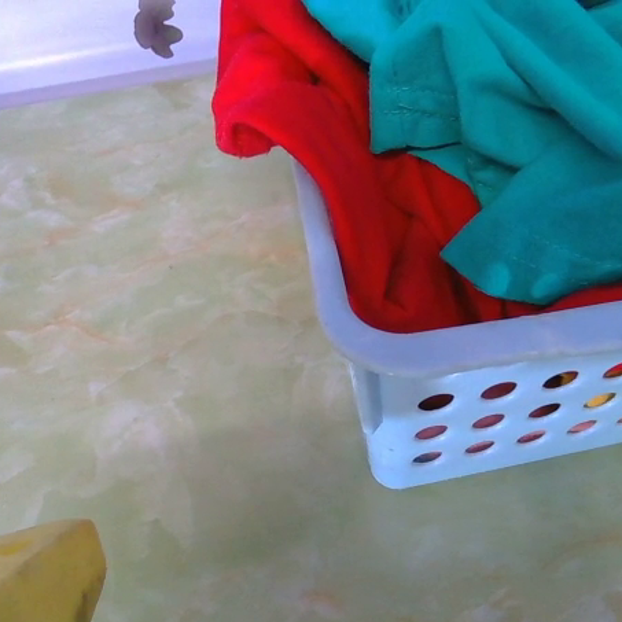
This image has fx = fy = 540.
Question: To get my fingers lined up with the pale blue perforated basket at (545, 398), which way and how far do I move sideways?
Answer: right 44 mm

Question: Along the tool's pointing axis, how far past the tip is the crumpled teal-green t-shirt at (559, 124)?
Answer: about 69 mm

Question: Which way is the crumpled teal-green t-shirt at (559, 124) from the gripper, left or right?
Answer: right

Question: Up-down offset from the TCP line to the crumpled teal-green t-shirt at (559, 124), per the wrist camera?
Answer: up 63 mm

